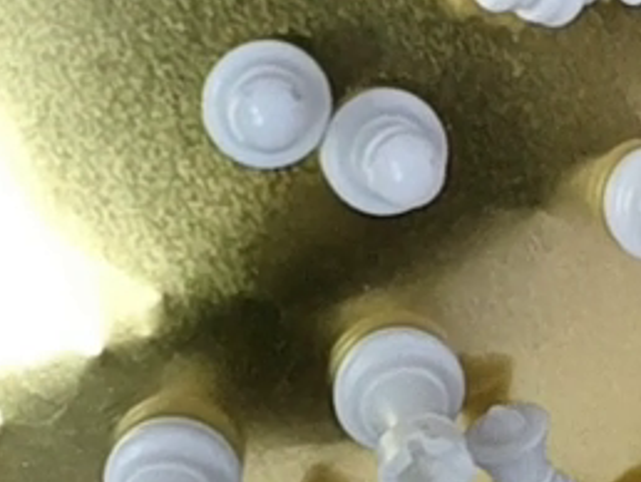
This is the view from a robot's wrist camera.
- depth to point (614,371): 12.1 cm
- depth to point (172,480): 11.2 cm
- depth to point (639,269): 11.7 cm
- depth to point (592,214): 11.4 cm
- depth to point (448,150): 11.1 cm
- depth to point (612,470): 12.6 cm
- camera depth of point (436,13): 10.6 cm
